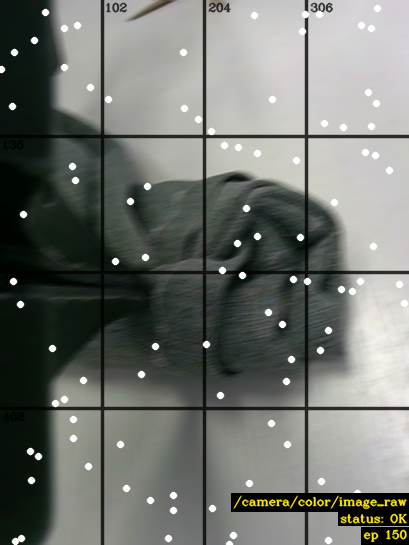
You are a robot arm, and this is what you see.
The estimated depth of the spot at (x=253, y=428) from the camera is 0.135 metres.
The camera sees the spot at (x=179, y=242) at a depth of 0.163 metres.
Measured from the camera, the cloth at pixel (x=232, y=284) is 0.138 metres away.
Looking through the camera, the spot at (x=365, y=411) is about 0.125 metres away.
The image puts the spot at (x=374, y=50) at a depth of 0.232 metres.
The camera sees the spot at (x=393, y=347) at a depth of 0.134 metres.
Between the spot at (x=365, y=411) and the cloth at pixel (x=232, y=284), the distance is 0.052 metres.
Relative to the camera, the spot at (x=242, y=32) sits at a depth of 0.304 metres.
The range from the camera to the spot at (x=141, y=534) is 0.128 metres.
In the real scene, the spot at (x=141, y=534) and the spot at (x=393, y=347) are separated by 0.092 metres, point to point.
